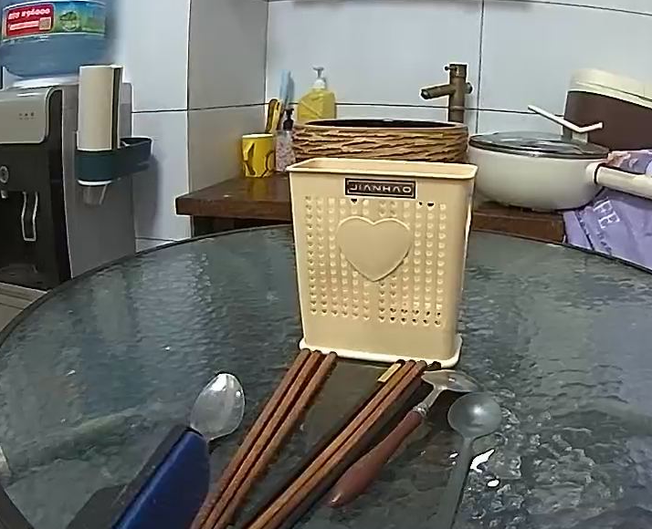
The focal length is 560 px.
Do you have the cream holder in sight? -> yes
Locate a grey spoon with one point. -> 466,461
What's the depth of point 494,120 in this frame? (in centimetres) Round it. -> ~136 centimetres
